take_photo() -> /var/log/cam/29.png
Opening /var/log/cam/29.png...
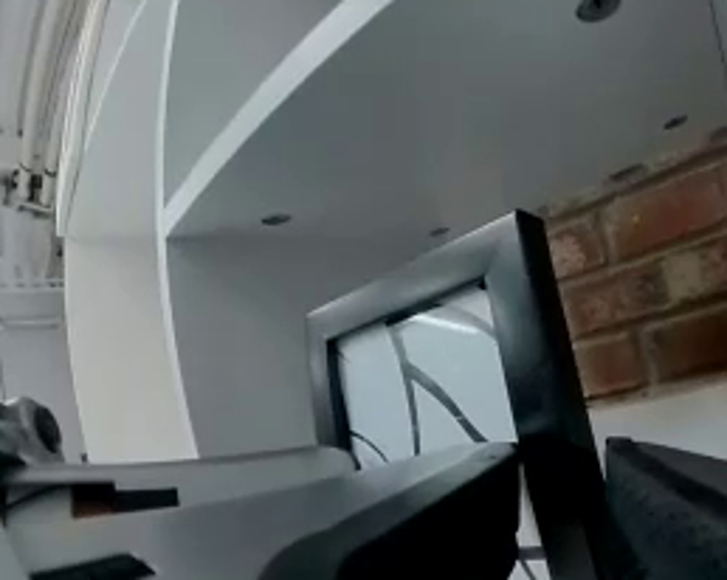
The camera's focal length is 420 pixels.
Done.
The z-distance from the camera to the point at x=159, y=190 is 9.4 inches.
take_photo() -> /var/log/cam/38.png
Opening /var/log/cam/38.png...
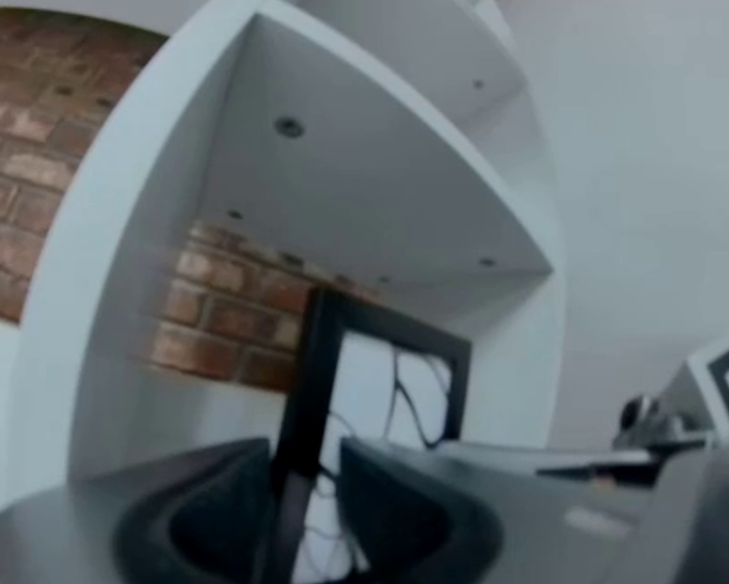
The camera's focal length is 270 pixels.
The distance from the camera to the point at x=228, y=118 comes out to 4.4 inches.
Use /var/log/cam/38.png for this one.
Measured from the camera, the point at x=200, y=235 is 12.2 inches away.
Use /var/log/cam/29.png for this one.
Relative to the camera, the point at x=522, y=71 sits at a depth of 5.0 inches.
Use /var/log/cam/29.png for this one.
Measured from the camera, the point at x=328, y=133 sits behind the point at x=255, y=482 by 0.9 inches.
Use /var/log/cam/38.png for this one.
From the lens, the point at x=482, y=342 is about 9.6 inches away.
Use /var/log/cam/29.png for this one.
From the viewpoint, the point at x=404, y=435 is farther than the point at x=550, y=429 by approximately 1.6 inches.
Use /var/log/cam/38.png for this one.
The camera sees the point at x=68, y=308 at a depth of 1.2 inches.
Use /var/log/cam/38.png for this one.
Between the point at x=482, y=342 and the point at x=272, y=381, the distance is 11.0 inches.
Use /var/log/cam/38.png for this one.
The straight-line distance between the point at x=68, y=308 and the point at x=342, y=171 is 5.6 inches.
